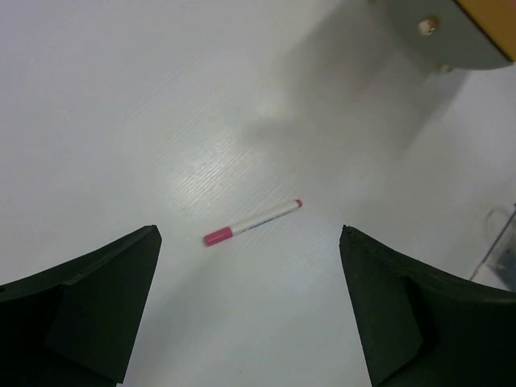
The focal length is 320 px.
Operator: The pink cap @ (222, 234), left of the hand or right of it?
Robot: From what I can see, left.
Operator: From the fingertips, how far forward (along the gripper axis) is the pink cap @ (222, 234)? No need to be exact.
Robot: 0.11 m more.
